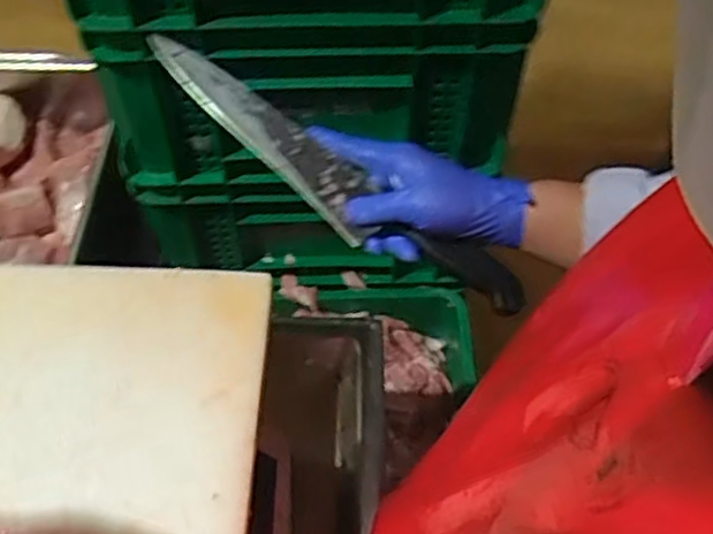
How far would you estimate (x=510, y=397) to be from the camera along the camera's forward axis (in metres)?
0.39

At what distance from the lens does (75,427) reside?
56.3 centimetres

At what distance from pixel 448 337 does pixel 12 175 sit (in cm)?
78.5

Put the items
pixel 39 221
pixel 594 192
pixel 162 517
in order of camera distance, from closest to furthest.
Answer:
pixel 162 517, pixel 594 192, pixel 39 221

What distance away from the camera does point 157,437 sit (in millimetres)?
555

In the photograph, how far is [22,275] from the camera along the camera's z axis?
62.1cm

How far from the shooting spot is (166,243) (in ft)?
4.01

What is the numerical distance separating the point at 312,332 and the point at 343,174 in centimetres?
22.5

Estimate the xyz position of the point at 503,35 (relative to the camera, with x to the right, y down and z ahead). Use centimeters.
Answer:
(16.3, -25.7, 86.0)

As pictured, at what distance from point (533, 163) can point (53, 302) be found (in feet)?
7.24

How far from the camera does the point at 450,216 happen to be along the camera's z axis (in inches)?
22.56

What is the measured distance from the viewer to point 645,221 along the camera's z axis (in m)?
0.36

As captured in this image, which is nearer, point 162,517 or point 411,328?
point 162,517

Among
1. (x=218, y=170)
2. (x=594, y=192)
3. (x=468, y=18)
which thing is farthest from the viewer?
(x=218, y=170)

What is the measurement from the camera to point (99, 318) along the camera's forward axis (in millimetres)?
608

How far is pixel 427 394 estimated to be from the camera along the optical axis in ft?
4.01

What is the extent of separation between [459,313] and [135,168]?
0.54 metres

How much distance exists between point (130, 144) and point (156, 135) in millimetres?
41

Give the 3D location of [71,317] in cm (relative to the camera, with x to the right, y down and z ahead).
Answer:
(-22.7, 4.0, 60.7)

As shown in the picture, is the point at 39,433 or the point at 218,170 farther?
the point at 218,170

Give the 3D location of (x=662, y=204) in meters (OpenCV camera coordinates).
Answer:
(0.138, -0.028, 0.353)

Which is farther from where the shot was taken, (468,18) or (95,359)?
(468,18)

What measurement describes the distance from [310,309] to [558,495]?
0.96 m
